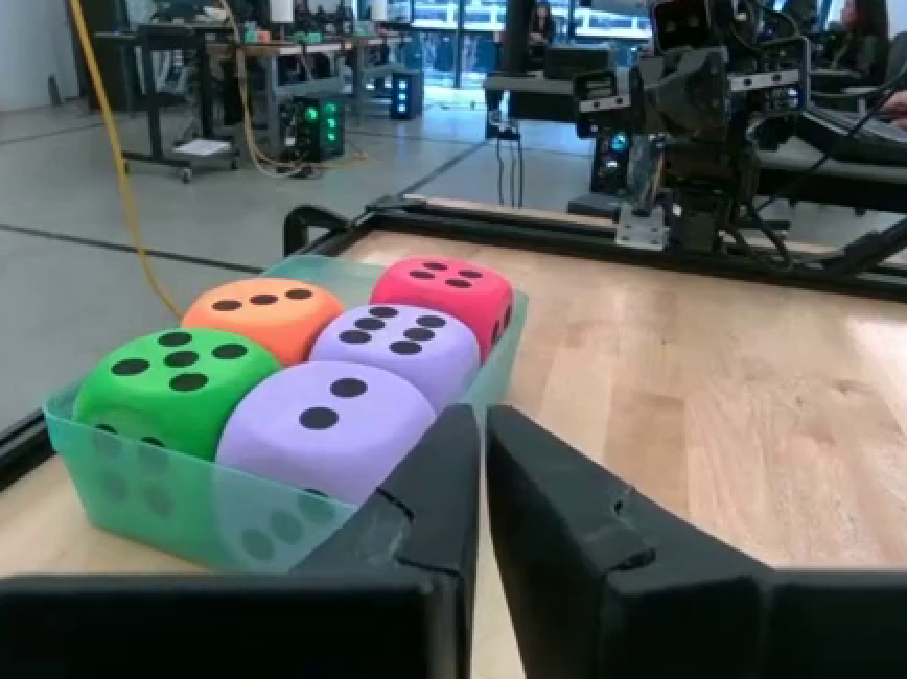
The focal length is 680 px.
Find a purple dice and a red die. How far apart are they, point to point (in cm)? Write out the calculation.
Purple dice: at (398, 337), depth ≈ 35.7 cm
Red die: at (448, 285), depth ≈ 42.4 cm
Offset across the image ≈ 4.2 cm
Depth offset = 42.4 − 35.7 = 6.7 cm
Straight-line distance = √(offset across the image² + depth offset²) = √(4.2² + 6.7²) = 7.9 cm
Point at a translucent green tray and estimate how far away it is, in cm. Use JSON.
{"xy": [226, 519], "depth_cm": 29.6}
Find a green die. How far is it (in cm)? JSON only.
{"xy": [166, 387], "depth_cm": 30.2}
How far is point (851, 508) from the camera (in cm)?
37.0
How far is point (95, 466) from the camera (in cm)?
31.1
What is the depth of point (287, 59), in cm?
470.1
